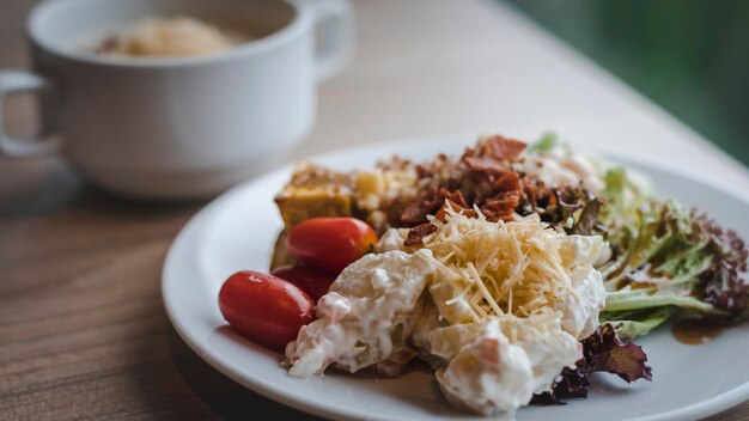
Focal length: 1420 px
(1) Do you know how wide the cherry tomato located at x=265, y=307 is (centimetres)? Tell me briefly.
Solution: Close to 2.3 centimetres.
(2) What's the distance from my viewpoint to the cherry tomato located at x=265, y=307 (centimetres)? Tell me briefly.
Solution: Roughly 49.6 centimetres from the viewpoint.
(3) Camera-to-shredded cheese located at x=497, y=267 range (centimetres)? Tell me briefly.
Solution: Somewhere near 48.3 centimetres.
